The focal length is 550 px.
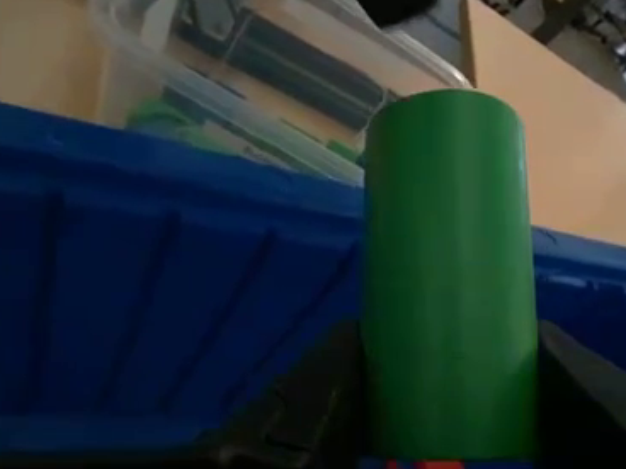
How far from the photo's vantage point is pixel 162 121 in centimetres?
33.8

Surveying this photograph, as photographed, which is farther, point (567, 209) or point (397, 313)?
point (567, 209)

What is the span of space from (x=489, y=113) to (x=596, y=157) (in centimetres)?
92.1

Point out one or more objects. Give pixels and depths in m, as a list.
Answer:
- matt green block (446, 271): 0.084 m

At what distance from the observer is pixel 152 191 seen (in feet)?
0.581

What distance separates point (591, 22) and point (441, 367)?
4492 mm

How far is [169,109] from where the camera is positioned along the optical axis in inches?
12.93

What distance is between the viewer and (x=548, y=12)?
2.314 metres

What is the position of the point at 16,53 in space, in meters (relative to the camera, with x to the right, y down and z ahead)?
(-0.220, -0.135, 0.446)

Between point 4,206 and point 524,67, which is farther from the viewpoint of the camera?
point 524,67

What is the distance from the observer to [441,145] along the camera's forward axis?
0.294 feet

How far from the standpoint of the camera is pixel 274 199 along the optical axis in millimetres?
187

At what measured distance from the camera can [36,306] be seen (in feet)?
0.705

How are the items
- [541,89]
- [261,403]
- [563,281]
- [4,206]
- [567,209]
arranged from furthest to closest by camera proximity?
1. [541,89]
2. [567,209]
3. [563,281]
4. [4,206]
5. [261,403]

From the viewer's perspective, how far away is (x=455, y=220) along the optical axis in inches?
3.39

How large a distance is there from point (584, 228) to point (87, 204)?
0.711 metres

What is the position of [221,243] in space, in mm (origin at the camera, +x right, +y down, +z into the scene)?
(-30, 3, 195)
